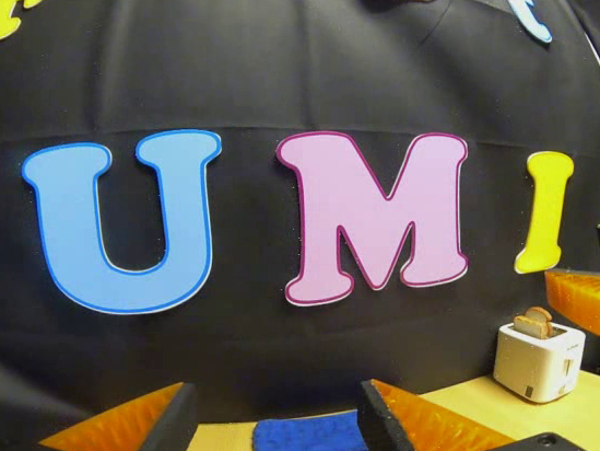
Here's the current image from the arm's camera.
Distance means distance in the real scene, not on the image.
point-to-point distance pixel (x=407, y=166)–pixel (x=14, y=172): 691 millimeters
lens-to-pixel (x=14, y=172) distance: 449 millimeters
farthest of pixel (x=219, y=402) and pixel (x=57, y=216): pixel (x=219, y=402)
